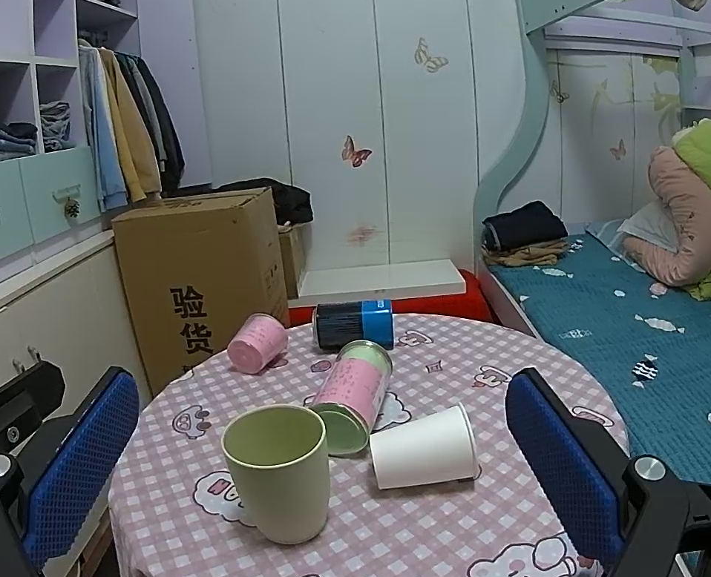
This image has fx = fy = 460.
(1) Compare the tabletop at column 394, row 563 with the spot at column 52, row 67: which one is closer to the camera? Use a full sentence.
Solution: Comparing the tabletop at column 394, row 563 and the spot at column 52, row 67, the smaller distance from the camera belongs to the tabletop at column 394, row 563.
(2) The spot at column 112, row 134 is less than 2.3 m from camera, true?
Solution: yes
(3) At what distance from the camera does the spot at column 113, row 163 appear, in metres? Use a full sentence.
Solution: The spot at column 113, row 163 has a depth from the camera of 1.282 m.
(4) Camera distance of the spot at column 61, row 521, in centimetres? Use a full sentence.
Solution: Seen from the camera, the spot at column 61, row 521 lies at a depth of 6.8 cm.
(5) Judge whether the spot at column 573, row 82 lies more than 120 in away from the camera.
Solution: no
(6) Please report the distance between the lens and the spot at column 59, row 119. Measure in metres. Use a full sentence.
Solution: The range from the camera to the spot at column 59, row 119 is 1.159 m.
